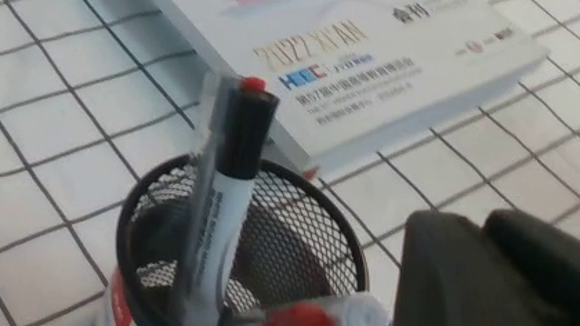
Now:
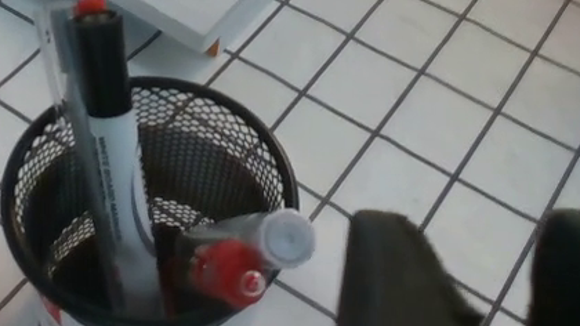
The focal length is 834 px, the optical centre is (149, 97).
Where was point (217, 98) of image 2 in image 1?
[322, 202]
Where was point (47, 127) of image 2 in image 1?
[174, 171]
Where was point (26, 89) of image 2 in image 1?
[141, 146]
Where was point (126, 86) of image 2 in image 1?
[257, 160]
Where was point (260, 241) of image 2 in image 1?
[342, 311]
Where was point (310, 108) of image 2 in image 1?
[379, 256]
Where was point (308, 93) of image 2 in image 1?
[381, 242]
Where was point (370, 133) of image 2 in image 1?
hidden
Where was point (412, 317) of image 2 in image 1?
on the gripper
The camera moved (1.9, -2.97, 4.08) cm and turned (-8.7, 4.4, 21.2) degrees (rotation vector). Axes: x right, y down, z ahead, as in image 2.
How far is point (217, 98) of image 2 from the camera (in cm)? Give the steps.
Match in image 1: (322, 202)
Lens distortion: small
Corrected for the turn = (322, 202) rotated by (8.7, -4.4, -21.2) degrees = (260, 20)
Disparity in y = 20 − 98 = -78 px
Pixels from centre = 20 − 97 = -77 px
Depth = (focal length × move down − pixels from centre × move ahead) / disparity = (834 × (-2.97) − (-77) × 4.08) / (-78) = (-2476.98 − (-314.16)) / (-78) = -2162.82 / (-78) = 27.7 cm
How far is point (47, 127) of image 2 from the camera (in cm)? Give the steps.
Match in image 1: (174, 171)
Lens distortion: small
Corrected for the turn = (174, 171) rotated by (8.7, -4.4, -21.2) degrees = (113, 45)
Disparity in y = 45 − 127 = -82 px
Pixels from centre = 45 − 97 = -52 px
Depth = (focal length × move down − pixels from centre × move ahead) / disparity = (834 × (-2.97) − (-52) × 4.08) / (-82) = (-2476.98 − (-212.16)) / (-82) = -2264.82 / (-82) = 27.6 cm
